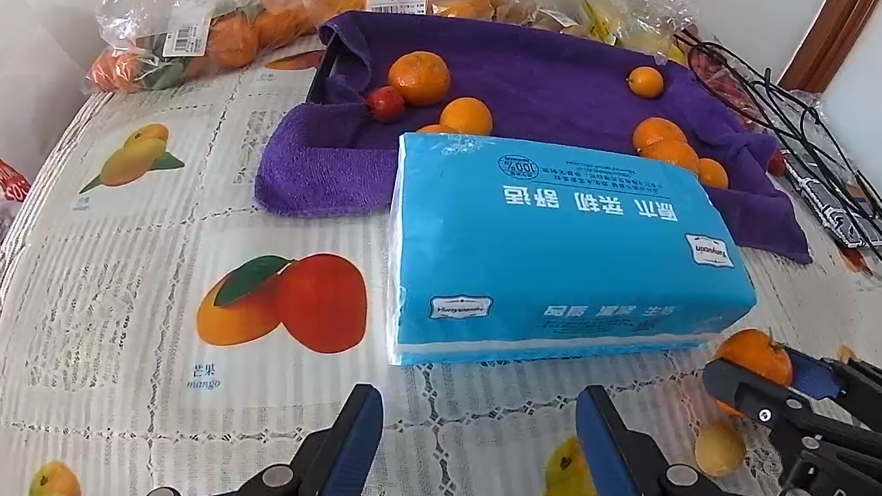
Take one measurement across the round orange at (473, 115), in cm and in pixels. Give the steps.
Physical span ≈ 3.0 cm
Edges: (441, 112), (492, 118)
Span in the image = √((492 - 441)² + (118 - 112)²) = 51 px
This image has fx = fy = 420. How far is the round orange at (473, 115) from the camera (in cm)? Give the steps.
Distance from the camera = focal length × physical span / span in the image = 420 × 3.0 / 51 = 24.7 cm
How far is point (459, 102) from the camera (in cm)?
23.4
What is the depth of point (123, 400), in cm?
13.1
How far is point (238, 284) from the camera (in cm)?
17.7
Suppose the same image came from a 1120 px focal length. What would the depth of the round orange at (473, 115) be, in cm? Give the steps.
Distance from the camera = focal length × physical span / span in the image = 1120 × 3.0 / 51 = 65.9 cm
